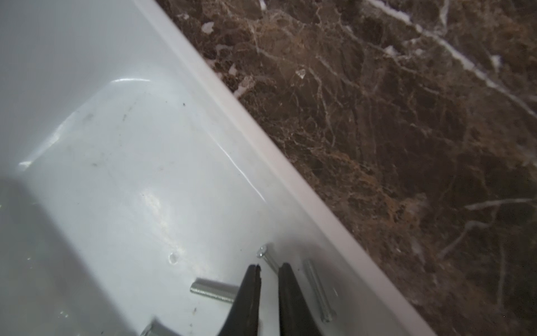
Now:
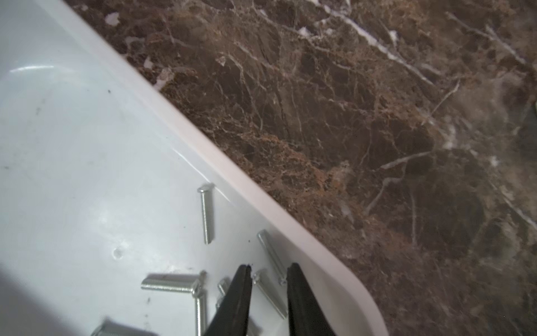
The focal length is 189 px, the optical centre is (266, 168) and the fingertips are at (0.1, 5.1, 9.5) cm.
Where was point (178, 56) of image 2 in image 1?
[260, 65]
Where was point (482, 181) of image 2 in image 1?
out of view
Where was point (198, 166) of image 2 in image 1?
[257, 183]
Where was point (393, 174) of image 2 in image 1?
[479, 217]
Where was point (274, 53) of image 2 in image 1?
[356, 70]
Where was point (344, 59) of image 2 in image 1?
[433, 82]
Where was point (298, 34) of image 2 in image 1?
[383, 52]
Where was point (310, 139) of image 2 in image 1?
[384, 163]
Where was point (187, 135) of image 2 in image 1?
[259, 142]
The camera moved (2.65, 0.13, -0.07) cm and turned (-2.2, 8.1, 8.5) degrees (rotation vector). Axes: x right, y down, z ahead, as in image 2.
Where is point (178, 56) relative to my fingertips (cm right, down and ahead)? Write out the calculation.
In image 1: (260, 65)
Lens distortion: small
Corrected for the turn = (260, 65) rotated by (2.2, -8.1, -8.5) degrees = (216, 57)
Parallax in x = 216 − 178 = 38 px
Pixels from centre = 216 − 266 = -50 px
Depth = (focal length × move right − pixels from centre × move ahead) ÷ parallax = (189 × 2.65 − (-50) × (-0.07)) ÷ 38 = (500.85 − 3.5) ÷ 38 = 497.35 ÷ 38 = 13.1 cm
Right of the camera ≈ -6.1 cm
Down from the camera ≈ -7.3 cm
Offset = (right, down, depth) − fingertips = (-6.1, -7.3, 13.1) − (0.1, 5.1, 9.5) = (-6.2, -12.4, 3.6) cm
Would closing now pinch that exact spot? no
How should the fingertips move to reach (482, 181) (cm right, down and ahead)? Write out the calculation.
In image 1: out of view, so can't triangulate
Depth ≈ 15.0 cm
Right of the camera ≈ 17.3 cm
Down from the camera ≈ 1.0 cm
Offset = (right, down, depth) − fingertips = (17.3, 1.0, 15.0) − (0.1, 5.1, 9.5) = (17.2, -4.1, 5.5) cm
Would closing now pinch that exact spot? no
